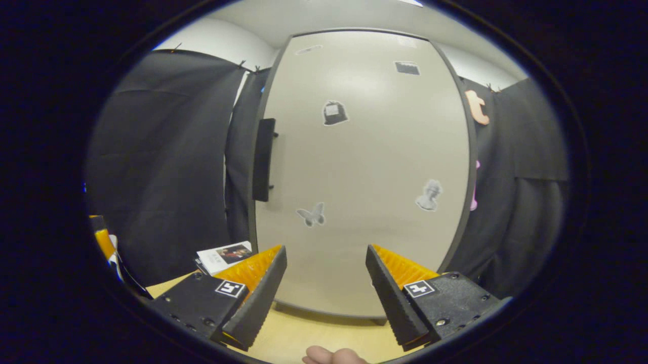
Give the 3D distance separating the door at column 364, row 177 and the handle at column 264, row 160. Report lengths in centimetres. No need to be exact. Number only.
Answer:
15
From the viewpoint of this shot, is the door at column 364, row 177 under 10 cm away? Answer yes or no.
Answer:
No
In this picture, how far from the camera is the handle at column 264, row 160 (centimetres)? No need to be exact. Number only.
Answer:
23
